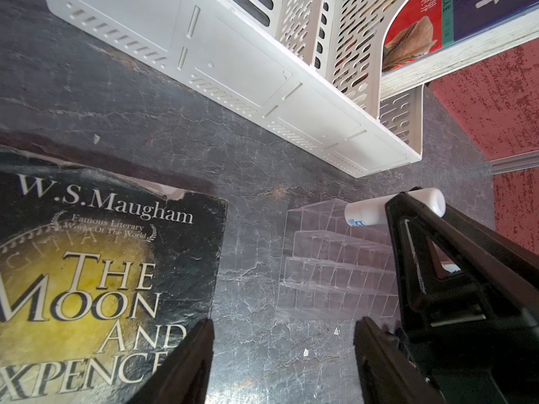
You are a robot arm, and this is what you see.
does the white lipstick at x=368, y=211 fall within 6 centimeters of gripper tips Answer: No
